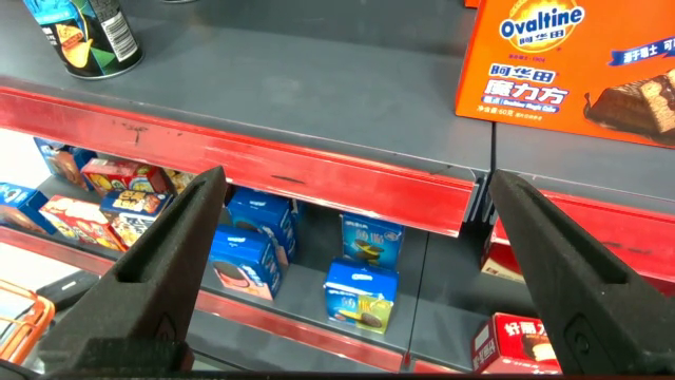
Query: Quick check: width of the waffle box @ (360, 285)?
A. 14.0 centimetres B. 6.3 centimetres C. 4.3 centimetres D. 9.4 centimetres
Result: D
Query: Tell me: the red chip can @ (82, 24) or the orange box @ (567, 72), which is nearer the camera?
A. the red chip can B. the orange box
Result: B
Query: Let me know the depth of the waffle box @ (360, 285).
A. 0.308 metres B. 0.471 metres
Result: B
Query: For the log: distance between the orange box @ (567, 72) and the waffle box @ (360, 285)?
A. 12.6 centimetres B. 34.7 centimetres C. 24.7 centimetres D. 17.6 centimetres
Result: B
